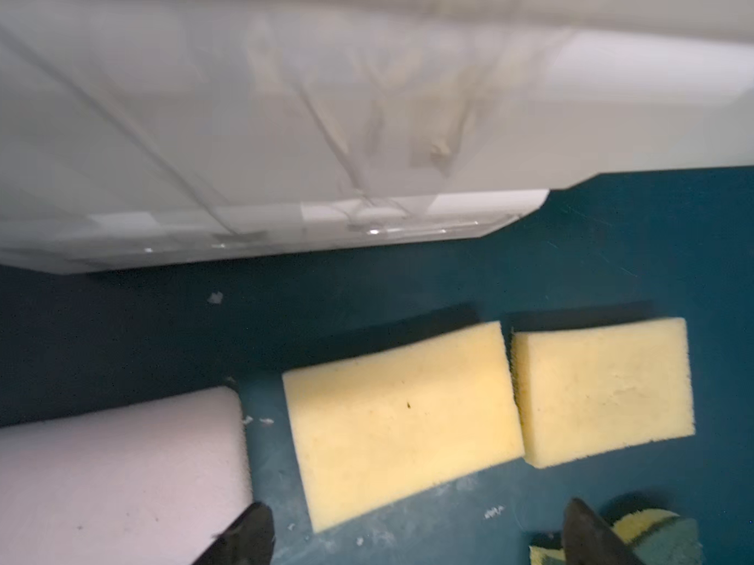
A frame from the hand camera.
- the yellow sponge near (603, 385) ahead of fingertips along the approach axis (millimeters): 106
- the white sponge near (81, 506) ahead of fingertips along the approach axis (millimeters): 32
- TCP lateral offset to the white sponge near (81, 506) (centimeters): left by 13
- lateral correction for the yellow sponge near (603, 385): right
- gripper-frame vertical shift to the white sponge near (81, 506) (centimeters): down by 4
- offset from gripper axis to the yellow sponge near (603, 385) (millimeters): right by 109 and down by 50
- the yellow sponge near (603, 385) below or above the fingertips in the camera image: above
